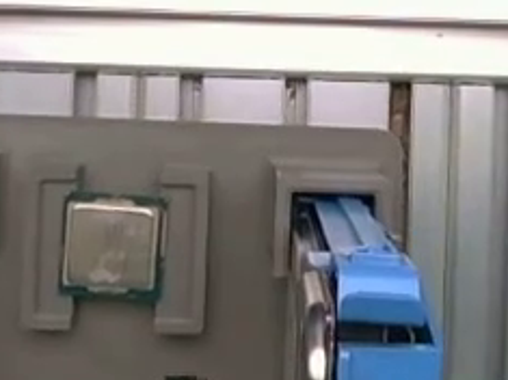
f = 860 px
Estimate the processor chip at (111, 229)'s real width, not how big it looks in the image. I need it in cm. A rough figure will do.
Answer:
3 centimetres
